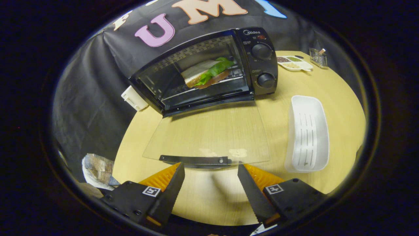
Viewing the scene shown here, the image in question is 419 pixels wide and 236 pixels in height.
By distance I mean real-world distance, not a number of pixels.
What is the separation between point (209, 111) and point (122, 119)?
2.185ft

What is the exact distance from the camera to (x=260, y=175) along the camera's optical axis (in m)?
0.097

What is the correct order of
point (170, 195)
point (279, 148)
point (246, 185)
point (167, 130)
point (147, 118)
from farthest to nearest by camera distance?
point (147, 118)
point (167, 130)
point (279, 148)
point (246, 185)
point (170, 195)

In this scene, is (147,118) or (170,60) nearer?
(170,60)

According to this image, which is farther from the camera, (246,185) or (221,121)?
(221,121)

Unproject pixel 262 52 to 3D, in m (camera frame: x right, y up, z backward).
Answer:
(0.087, 0.138, -0.130)

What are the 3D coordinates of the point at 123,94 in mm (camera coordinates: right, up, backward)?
(-454, 162, -397)

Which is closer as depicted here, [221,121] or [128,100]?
[221,121]

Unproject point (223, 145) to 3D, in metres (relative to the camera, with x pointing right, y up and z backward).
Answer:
(0.020, -0.051, -0.201)

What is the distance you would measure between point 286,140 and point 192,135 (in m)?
0.202

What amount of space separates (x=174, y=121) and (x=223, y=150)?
197 mm

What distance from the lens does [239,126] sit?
0.217 m

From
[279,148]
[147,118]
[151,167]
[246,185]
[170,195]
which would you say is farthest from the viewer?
[147,118]

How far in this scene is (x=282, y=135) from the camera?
0.165m

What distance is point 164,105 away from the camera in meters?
0.301

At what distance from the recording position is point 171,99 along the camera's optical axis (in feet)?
0.962

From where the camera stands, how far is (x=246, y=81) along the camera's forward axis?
0.673 ft

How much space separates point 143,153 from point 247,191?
31.2 centimetres

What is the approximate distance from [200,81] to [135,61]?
0.808 meters

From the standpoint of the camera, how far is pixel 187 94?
0.914 ft

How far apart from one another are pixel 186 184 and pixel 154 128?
0.257 meters

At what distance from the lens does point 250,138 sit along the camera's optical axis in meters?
0.189

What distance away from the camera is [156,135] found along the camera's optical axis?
306mm
